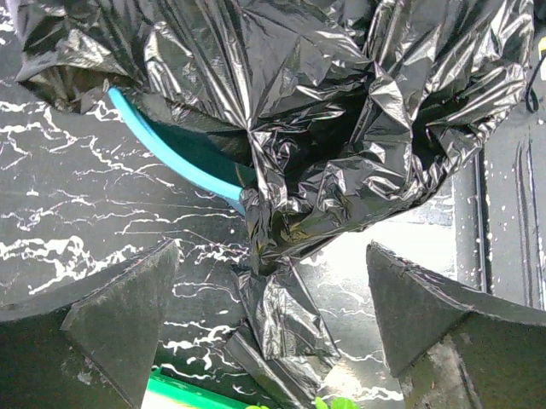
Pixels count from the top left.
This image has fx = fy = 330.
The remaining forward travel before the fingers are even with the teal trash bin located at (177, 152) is 53 mm.
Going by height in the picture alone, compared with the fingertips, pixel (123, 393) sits lower.
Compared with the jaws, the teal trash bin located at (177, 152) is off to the left.
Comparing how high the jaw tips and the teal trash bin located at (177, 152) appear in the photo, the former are lower.
